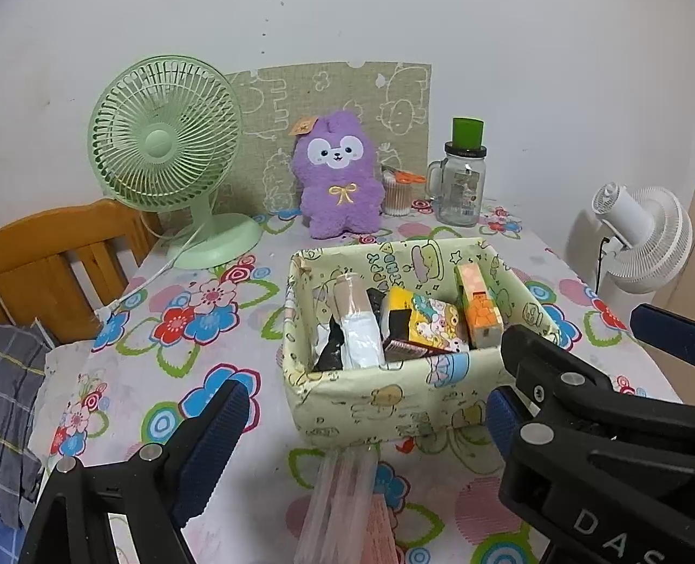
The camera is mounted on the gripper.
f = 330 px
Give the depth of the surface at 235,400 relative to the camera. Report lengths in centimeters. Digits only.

10.4

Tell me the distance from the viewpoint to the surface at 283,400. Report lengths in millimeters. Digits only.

288

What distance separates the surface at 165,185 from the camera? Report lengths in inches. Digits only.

14.6

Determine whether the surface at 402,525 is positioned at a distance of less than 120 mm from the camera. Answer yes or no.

no

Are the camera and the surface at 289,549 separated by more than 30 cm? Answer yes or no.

no

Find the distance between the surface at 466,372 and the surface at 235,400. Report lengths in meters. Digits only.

0.145

